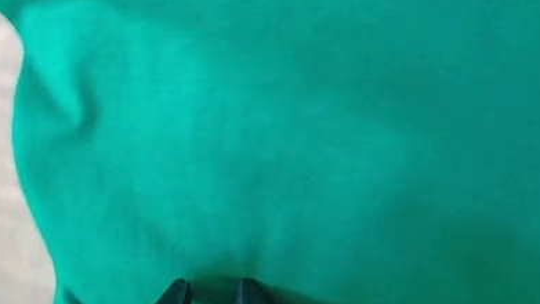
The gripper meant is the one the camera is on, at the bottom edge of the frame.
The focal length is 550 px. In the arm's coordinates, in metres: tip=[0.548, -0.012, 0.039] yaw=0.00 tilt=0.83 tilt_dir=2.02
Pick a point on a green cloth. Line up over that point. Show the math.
Green cloth: at (384, 102)
Spot straight below the gripper: (212, 291)
Gap right in the image: about 0.045 m
Gap up in the image: about 0.048 m
Image right, in the arm's axes = (cos(yaw), sin(yaw)) = (cos(0.00), sin(0.00)) = (1.000, 0.000)
Image up, in the arm's axes = (-sin(yaw), cos(yaw)) = (0.000, 1.000)
Move = gap right * image right + gap up * image up = 0.045 * (1.000, 0.000) + 0.048 * (0.000, 1.000) = (0.045, 0.048) m
Goal = tip + move = (0.548, -0.012) + (0.045, 0.048) = (0.593, 0.036) m
Length of the move = sqrt(0.045^2 + 0.048^2) = 0.066 m
Lined up before the move (within 0.02 m)? 0.066 >= 0.02, so no
